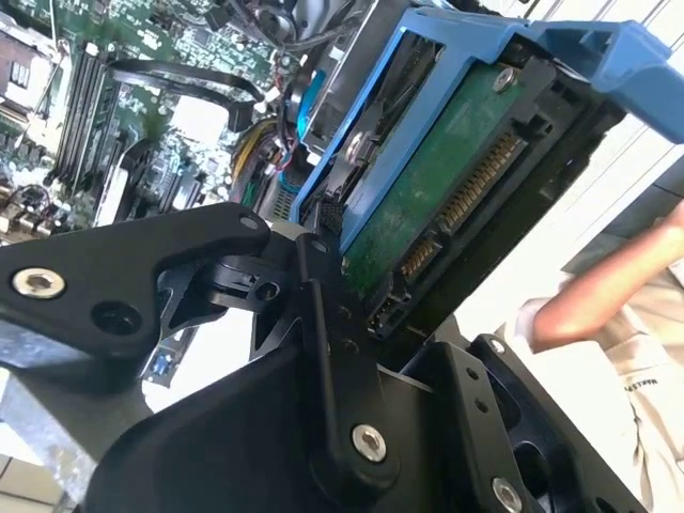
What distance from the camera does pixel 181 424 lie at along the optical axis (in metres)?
0.059

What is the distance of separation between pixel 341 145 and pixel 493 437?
136 mm

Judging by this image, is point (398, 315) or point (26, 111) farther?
point (26, 111)

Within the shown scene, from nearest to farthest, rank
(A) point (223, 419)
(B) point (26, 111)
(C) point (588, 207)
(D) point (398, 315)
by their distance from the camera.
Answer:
(A) point (223, 419) < (D) point (398, 315) < (B) point (26, 111) < (C) point (588, 207)

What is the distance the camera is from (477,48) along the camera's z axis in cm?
10.6

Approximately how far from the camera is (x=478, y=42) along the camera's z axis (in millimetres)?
107

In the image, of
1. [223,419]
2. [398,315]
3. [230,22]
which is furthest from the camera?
[230,22]

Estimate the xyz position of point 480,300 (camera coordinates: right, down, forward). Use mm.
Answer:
(182, 59, 548)

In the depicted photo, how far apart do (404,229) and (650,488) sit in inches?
29.19

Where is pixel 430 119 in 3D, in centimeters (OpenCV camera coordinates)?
(2.5, -3.8, 11.6)

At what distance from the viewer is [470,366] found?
97mm

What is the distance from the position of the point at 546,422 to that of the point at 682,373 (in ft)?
2.241

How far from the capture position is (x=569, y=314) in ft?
2.162

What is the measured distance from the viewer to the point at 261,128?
0.348m

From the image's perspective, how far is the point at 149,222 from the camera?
8.7 cm

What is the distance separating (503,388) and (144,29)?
402mm

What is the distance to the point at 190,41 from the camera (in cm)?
36.7

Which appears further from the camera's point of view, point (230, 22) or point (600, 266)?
point (600, 266)

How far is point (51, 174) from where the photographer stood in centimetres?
42.4

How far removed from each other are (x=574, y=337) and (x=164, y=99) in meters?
0.655

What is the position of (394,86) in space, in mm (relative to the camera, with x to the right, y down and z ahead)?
(21, -65, 162)

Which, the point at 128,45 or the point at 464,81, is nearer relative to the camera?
the point at 464,81

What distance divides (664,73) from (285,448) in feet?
0.279
